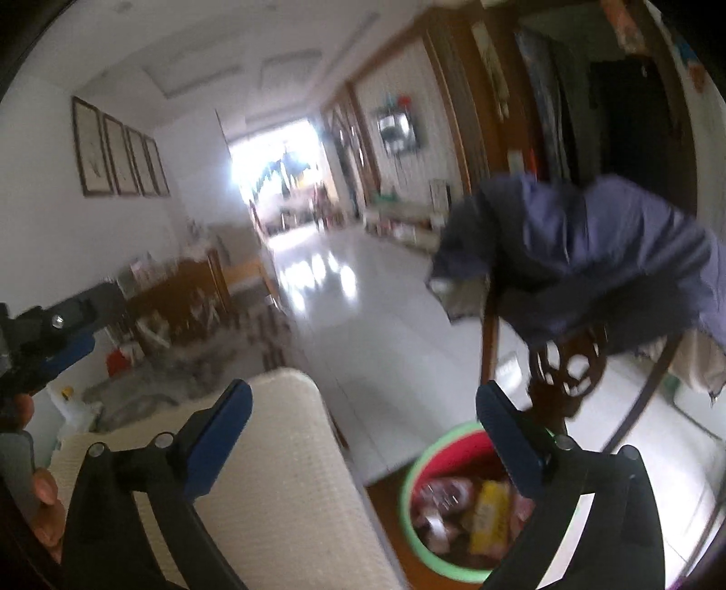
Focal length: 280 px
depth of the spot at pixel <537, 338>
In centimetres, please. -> approximately 41.9 cm
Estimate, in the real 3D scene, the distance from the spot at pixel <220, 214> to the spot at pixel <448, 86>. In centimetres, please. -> approximately 308.9 cm
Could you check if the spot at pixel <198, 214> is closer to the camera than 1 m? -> no
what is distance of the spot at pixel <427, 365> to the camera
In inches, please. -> approximately 57.1 in
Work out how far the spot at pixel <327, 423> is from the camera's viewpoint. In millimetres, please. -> approximately 374 mm
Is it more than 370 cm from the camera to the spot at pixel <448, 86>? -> no
